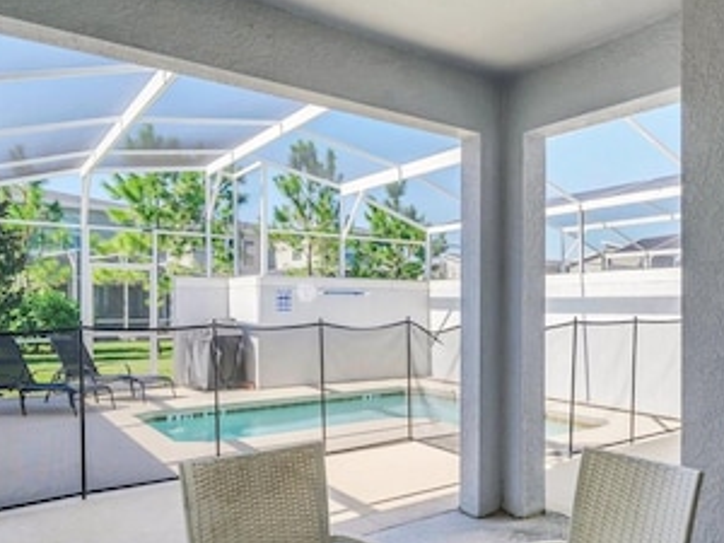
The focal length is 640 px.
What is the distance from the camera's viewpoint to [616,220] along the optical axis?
32.0 feet

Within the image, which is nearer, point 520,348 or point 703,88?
point 703,88

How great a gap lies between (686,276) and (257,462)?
1630mm

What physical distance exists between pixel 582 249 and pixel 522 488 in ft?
23.1

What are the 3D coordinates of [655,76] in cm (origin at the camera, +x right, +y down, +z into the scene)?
(147, -98, 300)

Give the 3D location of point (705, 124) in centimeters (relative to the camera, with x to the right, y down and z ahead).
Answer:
(122, -53, 208)

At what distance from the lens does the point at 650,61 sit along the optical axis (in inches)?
119

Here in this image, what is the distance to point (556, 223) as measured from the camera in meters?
10.6

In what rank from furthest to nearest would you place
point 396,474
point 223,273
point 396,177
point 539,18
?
point 223,273, point 396,177, point 396,474, point 539,18

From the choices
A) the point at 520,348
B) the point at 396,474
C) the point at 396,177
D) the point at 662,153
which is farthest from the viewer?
the point at 396,177

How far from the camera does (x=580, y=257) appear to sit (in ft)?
32.9

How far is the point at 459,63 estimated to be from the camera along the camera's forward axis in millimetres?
3809

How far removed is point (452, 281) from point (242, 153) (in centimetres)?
463

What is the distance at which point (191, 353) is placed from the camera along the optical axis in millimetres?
11255

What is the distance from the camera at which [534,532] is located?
3441mm

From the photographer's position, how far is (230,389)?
413 inches

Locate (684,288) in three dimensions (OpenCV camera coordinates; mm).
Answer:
(1187, 56, 2136)

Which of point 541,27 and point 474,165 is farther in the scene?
point 474,165

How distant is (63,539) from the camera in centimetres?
392

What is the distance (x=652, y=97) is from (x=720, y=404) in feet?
5.67

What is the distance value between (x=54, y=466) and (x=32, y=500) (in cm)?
110

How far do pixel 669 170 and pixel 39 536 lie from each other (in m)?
7.13

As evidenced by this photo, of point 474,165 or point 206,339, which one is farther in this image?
point 206,339
